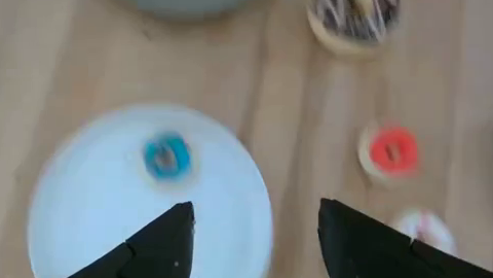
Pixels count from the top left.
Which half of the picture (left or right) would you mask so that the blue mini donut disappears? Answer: left
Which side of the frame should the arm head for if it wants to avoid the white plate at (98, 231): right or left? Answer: right
